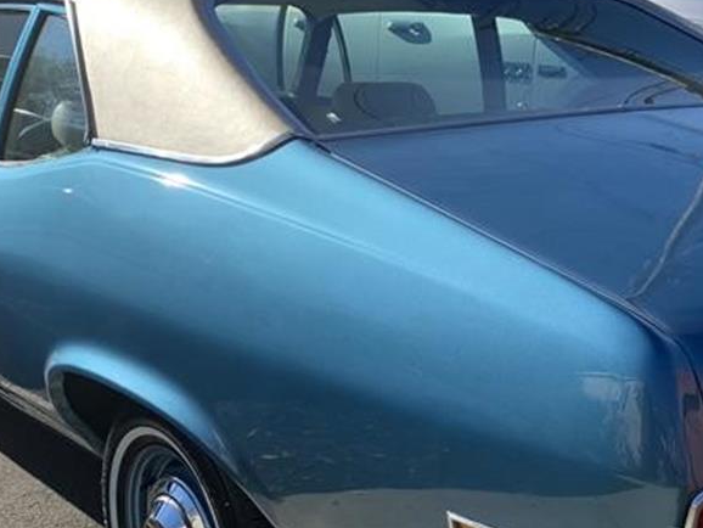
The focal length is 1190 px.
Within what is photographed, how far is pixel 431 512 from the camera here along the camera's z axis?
6.51 feet

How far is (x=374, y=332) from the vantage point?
6.65 feet

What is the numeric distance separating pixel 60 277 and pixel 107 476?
0.51 meters

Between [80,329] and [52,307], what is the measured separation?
0.14 m

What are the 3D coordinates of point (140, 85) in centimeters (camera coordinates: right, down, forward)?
(-47, -40, 276)

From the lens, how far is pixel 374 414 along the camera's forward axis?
203cm

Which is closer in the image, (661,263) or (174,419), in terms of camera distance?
(661,263)

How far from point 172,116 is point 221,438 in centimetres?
74

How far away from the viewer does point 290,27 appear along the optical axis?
2.97 m

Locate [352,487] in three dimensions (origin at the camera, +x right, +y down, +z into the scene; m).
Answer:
(0.00, 0.40, 2.10)

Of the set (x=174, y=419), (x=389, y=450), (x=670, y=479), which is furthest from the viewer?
(x=174, y=419)

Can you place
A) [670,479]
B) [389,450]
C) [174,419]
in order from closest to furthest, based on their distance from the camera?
[670,479] < [389,450] < [174,419]

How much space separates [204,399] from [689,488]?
1.04 metres

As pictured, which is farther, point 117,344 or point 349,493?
point 117,344

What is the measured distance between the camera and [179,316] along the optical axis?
2396mm

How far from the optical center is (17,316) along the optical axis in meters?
3.02

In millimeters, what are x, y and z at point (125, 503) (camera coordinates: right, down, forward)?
(-553, 588, 2920)

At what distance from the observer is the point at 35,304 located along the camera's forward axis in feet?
9.53

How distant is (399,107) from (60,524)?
6.14ft

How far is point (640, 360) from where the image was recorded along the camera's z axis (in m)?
1.71

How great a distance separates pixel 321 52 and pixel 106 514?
4.15ft

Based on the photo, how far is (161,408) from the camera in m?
2.47

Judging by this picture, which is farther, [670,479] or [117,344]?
[117,344]
